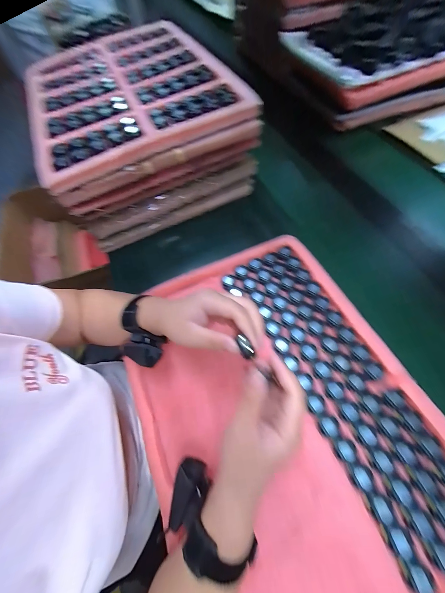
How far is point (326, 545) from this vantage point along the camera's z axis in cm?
24.2

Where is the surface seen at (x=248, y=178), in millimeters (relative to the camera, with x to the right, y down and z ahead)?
(59, -271, 495)

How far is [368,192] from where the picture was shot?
24.81 inches

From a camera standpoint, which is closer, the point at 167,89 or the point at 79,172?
the point at 79,172

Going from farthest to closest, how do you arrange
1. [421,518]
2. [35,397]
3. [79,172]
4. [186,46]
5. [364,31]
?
[364,31]
[186,46]
[79,172]
[421,518]
[35,397]

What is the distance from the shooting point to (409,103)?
2.176ft

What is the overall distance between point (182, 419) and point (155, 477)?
7.4 centimetres

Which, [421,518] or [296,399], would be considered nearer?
[296,399]

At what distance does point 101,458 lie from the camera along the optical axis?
251 millimetres

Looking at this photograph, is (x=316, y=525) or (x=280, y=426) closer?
(x=280, y=426)

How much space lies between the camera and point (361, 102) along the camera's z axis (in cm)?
59.8

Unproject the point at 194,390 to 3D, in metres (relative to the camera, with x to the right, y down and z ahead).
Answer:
(-0.044, 0.147, 0.337)

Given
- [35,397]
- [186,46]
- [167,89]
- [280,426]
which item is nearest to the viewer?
[280,426]

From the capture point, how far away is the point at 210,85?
1.335 ft

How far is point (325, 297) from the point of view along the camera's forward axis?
0.371 metres

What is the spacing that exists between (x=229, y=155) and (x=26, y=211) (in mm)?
828

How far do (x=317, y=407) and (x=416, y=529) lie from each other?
0.153 metres

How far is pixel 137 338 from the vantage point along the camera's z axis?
0.987 ft

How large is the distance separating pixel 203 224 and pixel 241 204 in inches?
4.16

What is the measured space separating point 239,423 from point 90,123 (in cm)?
54.2

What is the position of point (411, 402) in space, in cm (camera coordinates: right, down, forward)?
(25.4, 14.3, 28.9)

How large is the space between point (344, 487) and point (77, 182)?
0.572m

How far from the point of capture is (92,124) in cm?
39.3
